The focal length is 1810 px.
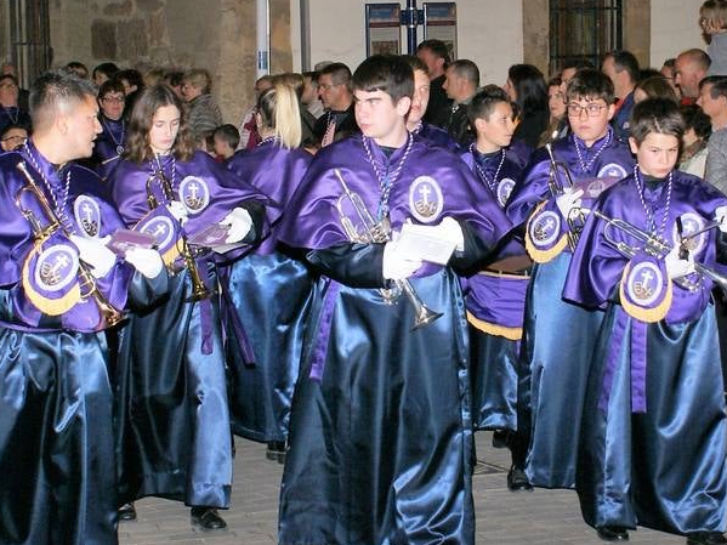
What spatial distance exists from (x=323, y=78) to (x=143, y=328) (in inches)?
148

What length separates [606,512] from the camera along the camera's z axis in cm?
790

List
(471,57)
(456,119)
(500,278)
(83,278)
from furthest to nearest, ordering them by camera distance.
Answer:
(471,57) > (456,119) > (500,278) > (83,278)

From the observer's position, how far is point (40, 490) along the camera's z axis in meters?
6.70

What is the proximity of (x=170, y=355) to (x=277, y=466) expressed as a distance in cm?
142

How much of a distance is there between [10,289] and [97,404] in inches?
21.0

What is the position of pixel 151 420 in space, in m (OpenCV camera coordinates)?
(-1.00, 0.70, 8.59)

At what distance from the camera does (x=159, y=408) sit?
8.60 m

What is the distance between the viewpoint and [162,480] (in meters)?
8.57

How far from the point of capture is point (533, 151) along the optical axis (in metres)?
9.79

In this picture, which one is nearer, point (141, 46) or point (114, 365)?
point (114, 365)

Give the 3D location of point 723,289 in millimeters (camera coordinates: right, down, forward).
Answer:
(1575, 74, 7893)

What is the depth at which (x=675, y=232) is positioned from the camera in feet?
25.6

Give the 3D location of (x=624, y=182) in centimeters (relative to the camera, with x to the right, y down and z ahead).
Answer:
(116, -40, 800)

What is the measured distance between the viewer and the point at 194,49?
705 inches

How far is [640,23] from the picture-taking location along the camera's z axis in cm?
1972

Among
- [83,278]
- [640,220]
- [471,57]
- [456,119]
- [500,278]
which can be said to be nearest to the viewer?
[83,278]

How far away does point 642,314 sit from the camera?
771 centimetres

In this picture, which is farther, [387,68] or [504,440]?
[504,440]

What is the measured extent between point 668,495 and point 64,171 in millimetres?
2977

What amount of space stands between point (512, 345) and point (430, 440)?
2442mm

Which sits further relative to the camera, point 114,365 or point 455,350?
point 114,365

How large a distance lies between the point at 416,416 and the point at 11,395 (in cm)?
166
